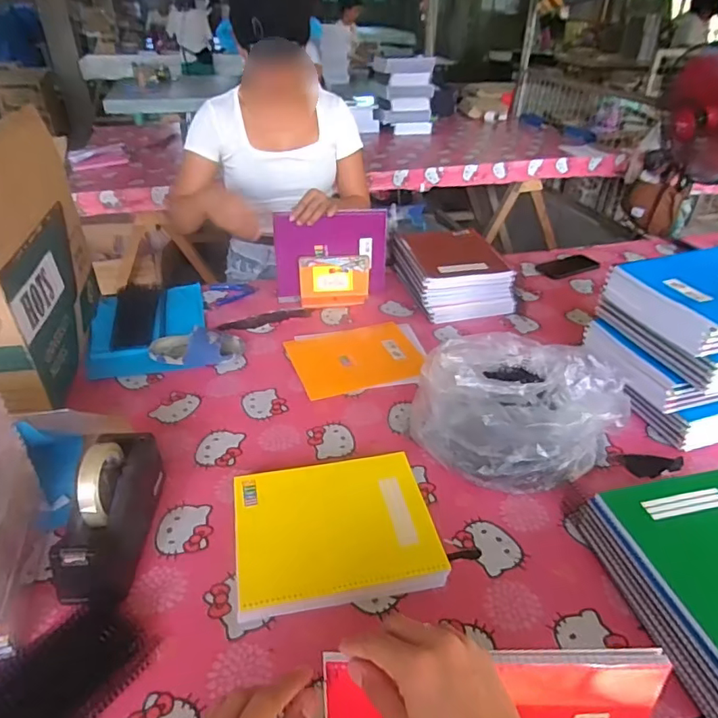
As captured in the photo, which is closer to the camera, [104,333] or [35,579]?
[35,579]

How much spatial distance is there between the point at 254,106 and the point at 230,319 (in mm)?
504

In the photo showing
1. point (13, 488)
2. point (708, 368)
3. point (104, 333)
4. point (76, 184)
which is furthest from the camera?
point (76, 184)

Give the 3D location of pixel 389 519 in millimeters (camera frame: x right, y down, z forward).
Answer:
(41, 214, 702)

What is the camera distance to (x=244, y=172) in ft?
4.248

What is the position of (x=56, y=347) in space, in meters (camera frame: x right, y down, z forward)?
(-0.530, -0.021, 0.920)

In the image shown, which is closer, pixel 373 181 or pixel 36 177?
pixel 36 177

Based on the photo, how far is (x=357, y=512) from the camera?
2.351 ft

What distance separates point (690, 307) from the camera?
78.2 centimetres

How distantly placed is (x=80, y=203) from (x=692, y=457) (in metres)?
2.104

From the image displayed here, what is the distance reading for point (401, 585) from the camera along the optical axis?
64.9cm

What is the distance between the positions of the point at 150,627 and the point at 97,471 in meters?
0.193

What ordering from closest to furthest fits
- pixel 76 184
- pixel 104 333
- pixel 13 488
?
pixel 13 488, pixel 104 333, pixel 76 184

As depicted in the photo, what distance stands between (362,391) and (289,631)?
18.02 inches

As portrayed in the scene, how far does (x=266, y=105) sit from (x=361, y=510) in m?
0.975

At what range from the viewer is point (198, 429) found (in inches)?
35.06

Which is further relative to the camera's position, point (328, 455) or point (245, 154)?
point (245, 154)

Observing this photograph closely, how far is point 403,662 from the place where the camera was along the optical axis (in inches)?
13.34

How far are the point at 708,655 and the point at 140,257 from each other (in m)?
2.520

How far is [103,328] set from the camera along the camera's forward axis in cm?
114.3

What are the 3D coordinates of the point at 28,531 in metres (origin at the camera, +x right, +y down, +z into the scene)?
(-0.422, 0.221, 0.672)

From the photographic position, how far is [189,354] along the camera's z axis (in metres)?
1.032

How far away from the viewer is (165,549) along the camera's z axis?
696 mm
